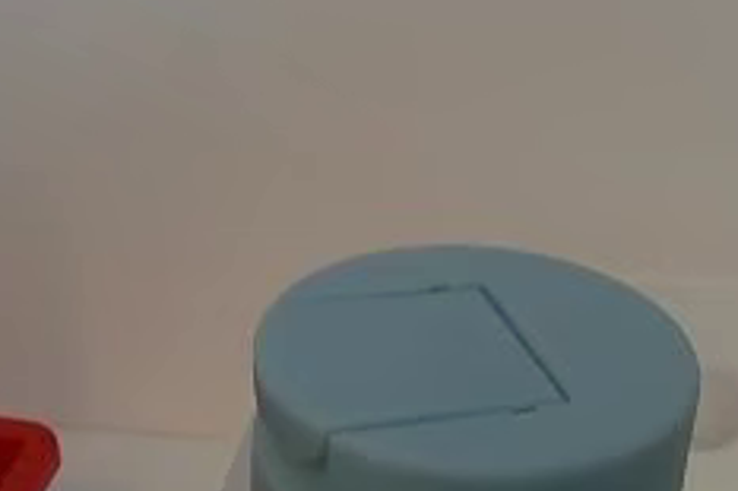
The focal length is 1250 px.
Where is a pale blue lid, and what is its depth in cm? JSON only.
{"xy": [470, 407], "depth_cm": 11.8}
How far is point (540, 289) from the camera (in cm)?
13.8
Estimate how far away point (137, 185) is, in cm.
44.7
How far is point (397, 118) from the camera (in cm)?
42.0
